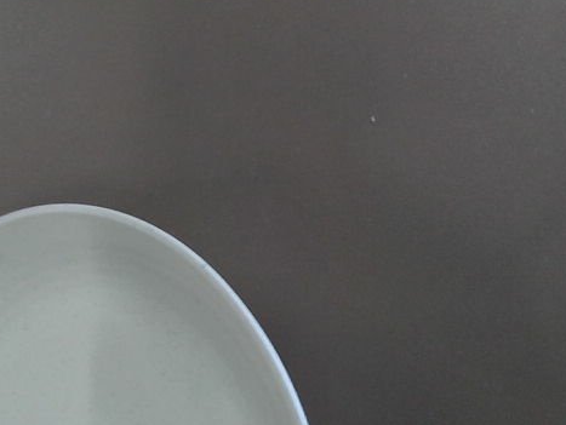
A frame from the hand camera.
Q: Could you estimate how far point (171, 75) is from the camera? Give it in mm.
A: 246 mm
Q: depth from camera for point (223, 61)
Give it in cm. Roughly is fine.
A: 24 cm
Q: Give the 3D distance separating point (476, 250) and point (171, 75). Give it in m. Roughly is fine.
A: 0.15 m
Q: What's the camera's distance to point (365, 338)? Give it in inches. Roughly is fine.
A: 8 in
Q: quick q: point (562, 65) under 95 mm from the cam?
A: No
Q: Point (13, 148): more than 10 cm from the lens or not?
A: Yes
